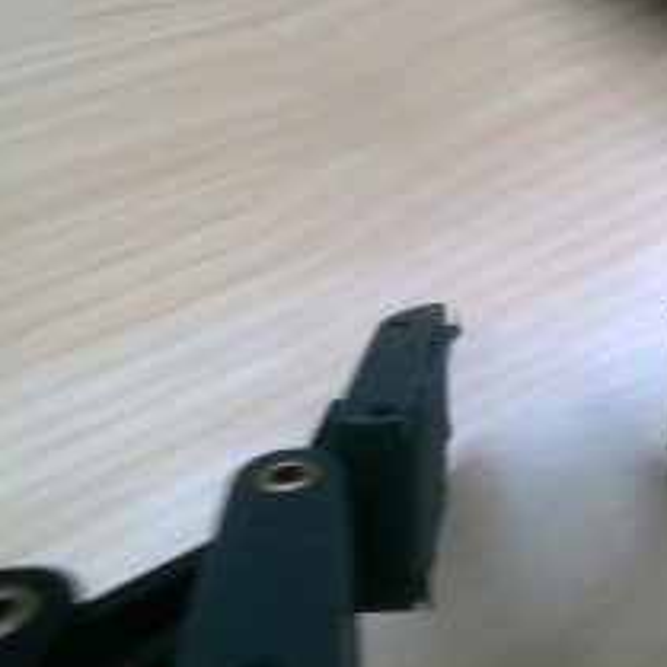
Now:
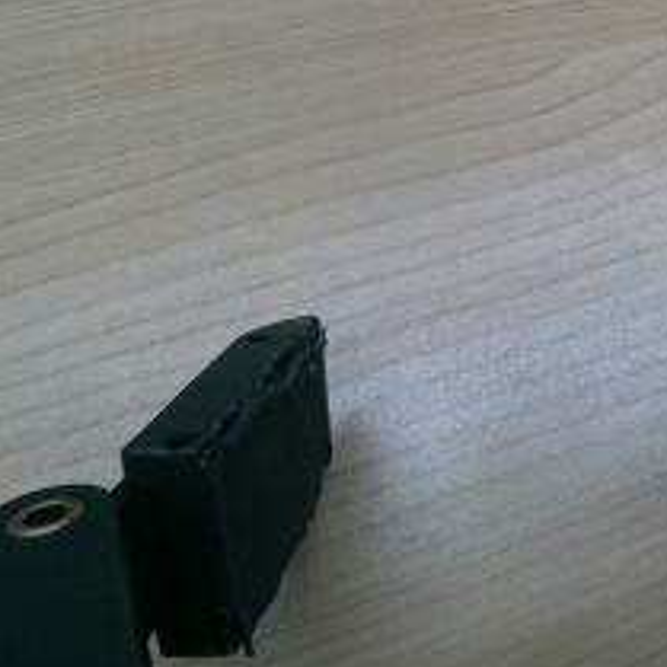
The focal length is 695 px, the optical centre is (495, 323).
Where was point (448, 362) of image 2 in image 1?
[142, 513]
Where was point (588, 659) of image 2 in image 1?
out of view
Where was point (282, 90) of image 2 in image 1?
[6, 258]
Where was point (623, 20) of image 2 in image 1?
[339, 136]
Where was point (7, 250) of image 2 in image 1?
out of view
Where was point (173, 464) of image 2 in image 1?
on the gripper
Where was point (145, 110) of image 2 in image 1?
out of view
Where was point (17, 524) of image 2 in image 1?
on the gripper
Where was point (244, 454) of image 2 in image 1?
on the gripper
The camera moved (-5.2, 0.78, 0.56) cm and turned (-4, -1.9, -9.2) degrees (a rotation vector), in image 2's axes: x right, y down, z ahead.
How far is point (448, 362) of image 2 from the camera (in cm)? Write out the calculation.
Same point in image 1: (142, 513)
Lens distortion: small
Without the rotation = (142, 513) rotated by (4, 1.9, 9.2) degrees = (154, 404)
Parallax in x = 154 - 448 = -294 px
Pixels from centre = 154 - 495 = -341 px
Depth = (focal length * move right - pixels from centre * move ahead) / parallax = (695 * (-5.2) - (-341) * 0.56) / (-294) = (-3614 - (-190.96)) / (-294) = -3423.04 / (-294) = 11.6 cm
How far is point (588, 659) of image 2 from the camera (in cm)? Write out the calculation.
Same point in image 1: out of view, so can't triangulate
Depth by eye: about 9.4 cm
